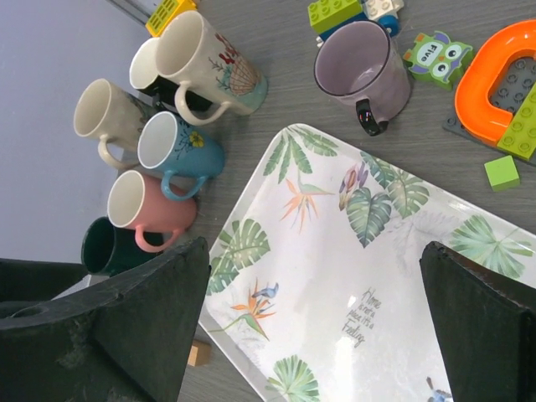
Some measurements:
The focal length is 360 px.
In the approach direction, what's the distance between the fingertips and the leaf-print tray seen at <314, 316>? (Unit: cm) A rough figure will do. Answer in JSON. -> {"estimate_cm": 9}
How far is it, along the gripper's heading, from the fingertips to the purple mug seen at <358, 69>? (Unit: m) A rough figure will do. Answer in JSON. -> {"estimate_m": 0.34}
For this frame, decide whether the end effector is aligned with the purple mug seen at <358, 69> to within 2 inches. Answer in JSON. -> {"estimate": false}
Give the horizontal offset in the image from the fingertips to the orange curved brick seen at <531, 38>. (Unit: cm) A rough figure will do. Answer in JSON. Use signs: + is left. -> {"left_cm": -21}
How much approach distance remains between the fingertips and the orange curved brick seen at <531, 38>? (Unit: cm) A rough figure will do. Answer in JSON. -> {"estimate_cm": 27}
